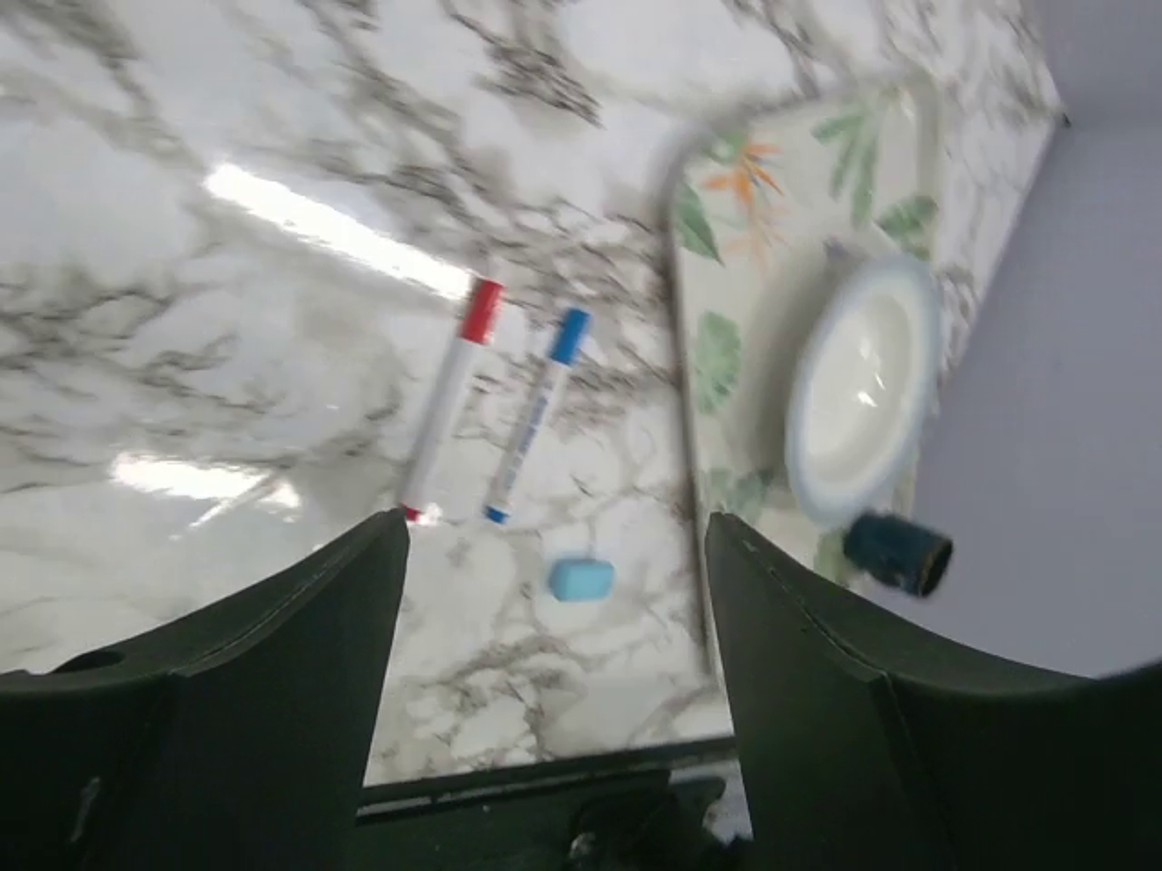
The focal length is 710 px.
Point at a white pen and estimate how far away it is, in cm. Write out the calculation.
Pixel: (574, 325)
Edge pixels: (491, 520), (581, 310)
Size in the image = √((581 - 491)² + (520 - 310)²) = 228 px
True size ≈ 12.3 cm
Depth = focal length · true size / size in the image = 710 · 12.3 / 228 = 38.3 cm
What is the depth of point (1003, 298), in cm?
78.5
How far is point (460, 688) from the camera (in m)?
0.41
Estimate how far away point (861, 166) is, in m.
0.52
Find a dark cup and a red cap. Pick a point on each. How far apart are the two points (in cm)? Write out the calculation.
Dark cup: at (897, 552), depth ≈ 64.0 cm
Red cap: at (485, 298), depth ≈ 34.1 cm
Offset in the image plane ≈ 37.0 cm
Depth offset = 64.0 - 34.1 = 29.9 cm
Straight-line distance = √(offset in the image plane² + depth offset²) = √(37.0² + 29.9²) = 47.6 cm
